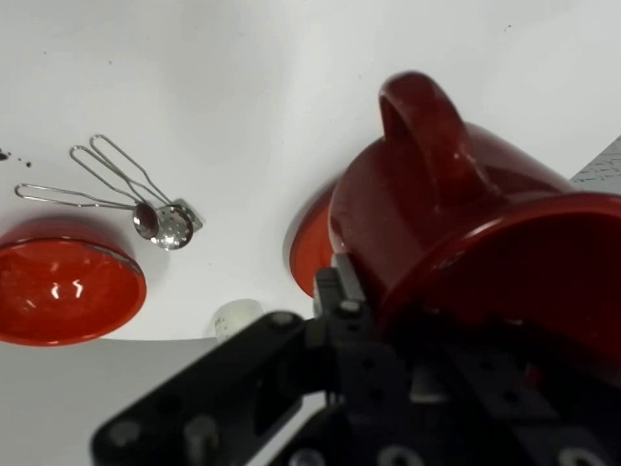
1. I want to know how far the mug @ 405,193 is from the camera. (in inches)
5.8 inches
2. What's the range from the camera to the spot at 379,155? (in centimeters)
17.4 centimeters
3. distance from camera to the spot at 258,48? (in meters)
0.370 meters
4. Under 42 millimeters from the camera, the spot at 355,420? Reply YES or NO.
NO
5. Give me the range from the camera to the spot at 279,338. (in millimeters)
112 millimeters
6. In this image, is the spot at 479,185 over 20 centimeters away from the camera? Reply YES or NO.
NO
